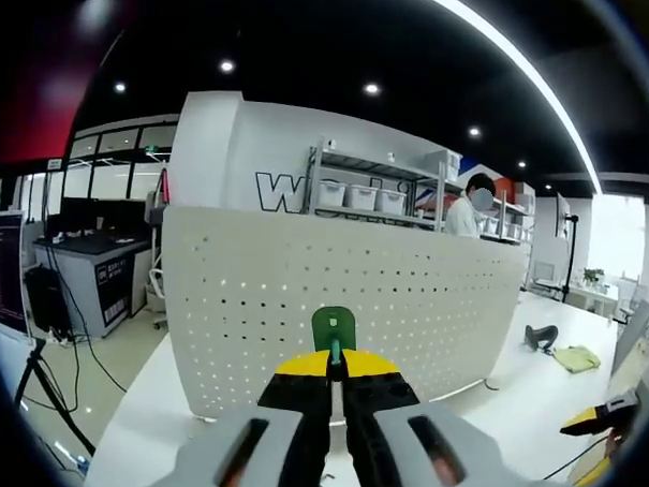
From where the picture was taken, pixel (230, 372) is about twenty-seven centimetres away.
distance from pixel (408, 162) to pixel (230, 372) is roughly three hundred twenty-eight centimetres
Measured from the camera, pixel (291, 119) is two hundred fifty-four centimetres away.
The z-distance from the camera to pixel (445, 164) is two hundred forty-seven centimetres.
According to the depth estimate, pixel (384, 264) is thirty centimetres from the camera.
